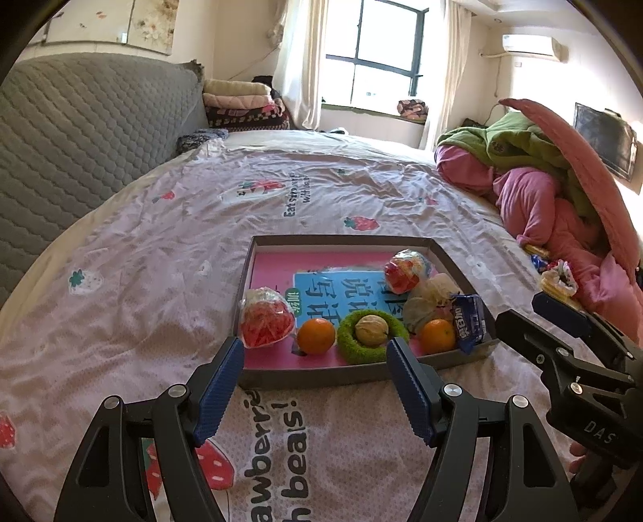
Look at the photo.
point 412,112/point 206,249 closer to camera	point 206,249
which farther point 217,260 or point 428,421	point 217,260
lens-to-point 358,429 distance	18.3 centimeters
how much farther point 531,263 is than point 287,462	29.8 centimeters
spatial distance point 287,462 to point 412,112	318.4 centimeters
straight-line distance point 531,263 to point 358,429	59.7 centimeters
